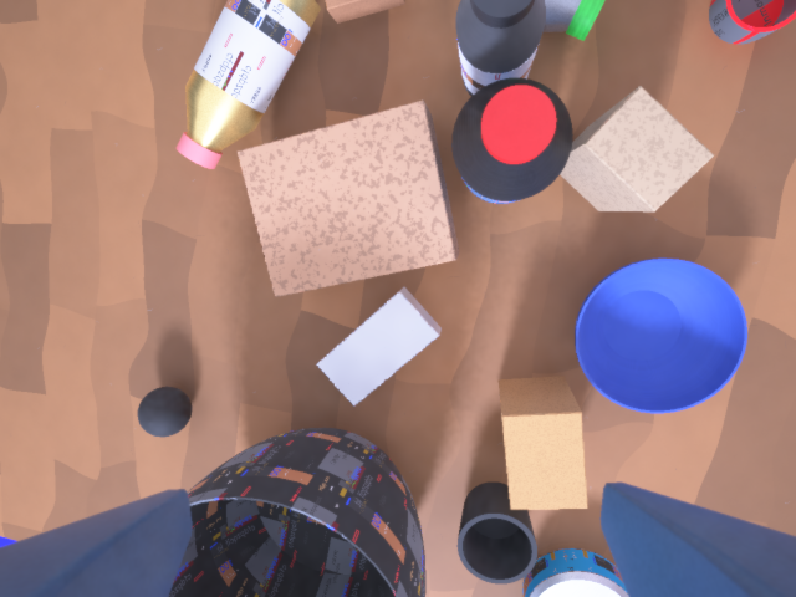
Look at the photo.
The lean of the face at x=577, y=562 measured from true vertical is 0 deg.
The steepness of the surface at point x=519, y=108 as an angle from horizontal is 0 deg.
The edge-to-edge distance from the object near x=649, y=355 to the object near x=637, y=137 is 3.7 centimetres.
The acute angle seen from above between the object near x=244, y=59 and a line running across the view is 56 deg.
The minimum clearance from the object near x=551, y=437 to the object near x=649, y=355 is 1.4 centimetres.
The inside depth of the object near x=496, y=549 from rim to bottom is 4.4 centimetres.
